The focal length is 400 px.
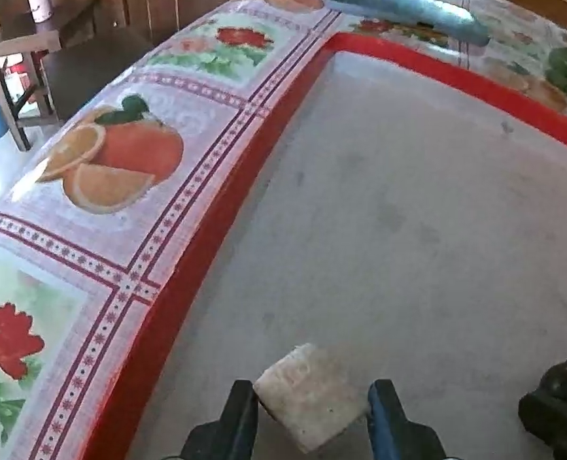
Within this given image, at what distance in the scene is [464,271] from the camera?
166mm

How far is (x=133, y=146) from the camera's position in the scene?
0.627 feet

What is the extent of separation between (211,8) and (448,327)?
55.17 inches

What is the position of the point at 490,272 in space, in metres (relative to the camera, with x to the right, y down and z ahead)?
(0.095, 0.017, 0.167)

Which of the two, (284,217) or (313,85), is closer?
(284,217)

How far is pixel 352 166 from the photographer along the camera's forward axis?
0.654ft

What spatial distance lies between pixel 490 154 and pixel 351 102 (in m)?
0.090

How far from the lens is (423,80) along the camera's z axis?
0.242 meters

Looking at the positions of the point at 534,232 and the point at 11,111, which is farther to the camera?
the point at 11,111

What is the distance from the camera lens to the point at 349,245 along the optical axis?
170 millimetres

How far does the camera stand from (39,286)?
0.142 metres

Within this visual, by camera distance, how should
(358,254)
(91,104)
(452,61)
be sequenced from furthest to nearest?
(452,61), (91,104), (358,254)

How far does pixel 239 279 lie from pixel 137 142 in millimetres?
94

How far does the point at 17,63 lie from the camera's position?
1215 millimetres

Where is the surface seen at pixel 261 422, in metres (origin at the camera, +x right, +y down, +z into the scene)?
(-0.008, 0.063, 0.122)

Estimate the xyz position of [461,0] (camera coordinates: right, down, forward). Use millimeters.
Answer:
(213, -299, 412)

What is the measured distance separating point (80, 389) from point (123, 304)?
0.037 meters

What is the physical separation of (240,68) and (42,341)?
0.195m

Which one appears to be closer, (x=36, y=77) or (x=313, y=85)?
(x=313, y=85)

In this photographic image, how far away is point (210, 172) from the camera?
0.189 meters

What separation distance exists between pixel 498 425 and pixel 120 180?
0.633ft

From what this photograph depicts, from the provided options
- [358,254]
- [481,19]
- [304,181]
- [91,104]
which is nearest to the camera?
[358,254]

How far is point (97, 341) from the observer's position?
0.441ft
